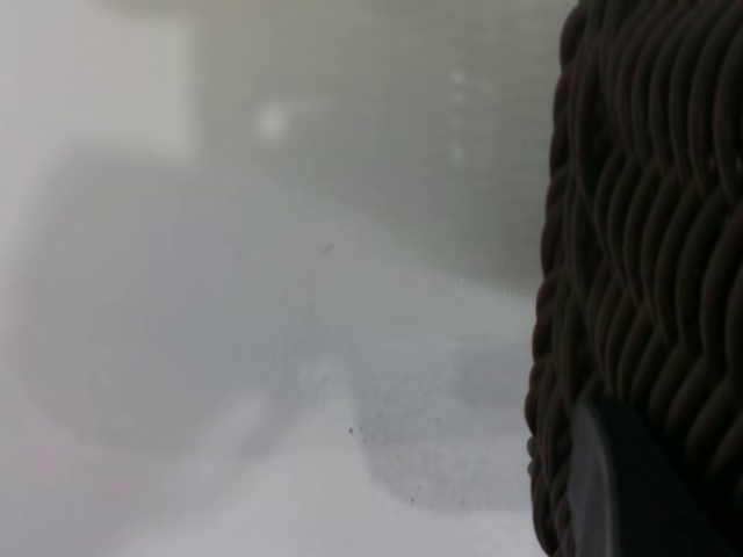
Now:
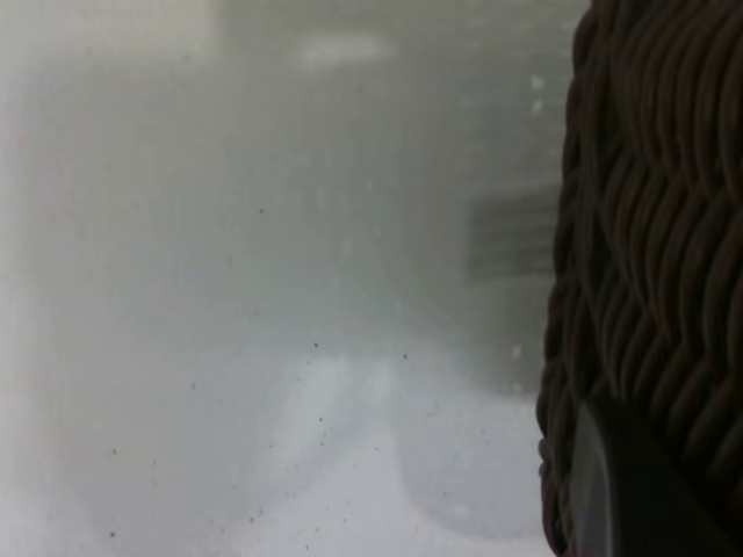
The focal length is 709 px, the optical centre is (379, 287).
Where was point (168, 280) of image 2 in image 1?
[491, 42]
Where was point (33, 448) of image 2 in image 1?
[314, 138]
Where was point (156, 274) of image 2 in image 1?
[485, 33]
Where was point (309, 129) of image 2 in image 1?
out of view
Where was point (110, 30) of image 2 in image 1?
out of view
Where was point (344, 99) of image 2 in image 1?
out of view
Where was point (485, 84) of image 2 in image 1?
out of view
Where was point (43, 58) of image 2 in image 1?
out of view
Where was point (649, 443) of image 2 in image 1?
on the gripper
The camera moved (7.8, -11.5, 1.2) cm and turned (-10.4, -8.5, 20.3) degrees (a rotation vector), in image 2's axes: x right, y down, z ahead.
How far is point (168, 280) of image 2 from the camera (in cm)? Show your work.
Same point in image 1: (491, 42)
Lens distortion: small
Corrected for the turn = (491, 42) rotated by (10.4, 8.5, -20.3) degrees = (486, -168)
Disparity in y = -168 − 280 = -448 px
Pixels from centre = -168 − 287 = -455 px
Depth = (focal length × move down − pixels from centre × move ahead) / disparity = (709 × (-11.5) − (-455) × 1.2) / (-448) = (-8153.5 − (-546)) / (-448) = -7607.5 / (-448) = 17.0 cm
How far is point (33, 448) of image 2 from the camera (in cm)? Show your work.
Same point in image 1: (314, 138)
Lens distortion: small
Corrected for the turn = (314, 138) rotated by (10.4, 8.5, -20.3) degrees = (344, 16)
Disparity in y = 16 − 448 = -432 px
Pixels from centre = 16 − 287 = -271 px
Depth = (focal length × move down − pixels from centre × move ahead) / disparity = (709 × (-11.5) − (-271) × 1.2) / (-432) = (-8153.5 − (-325.2)) / (-432) = -7828.3 / (-432) = 18.1 cm
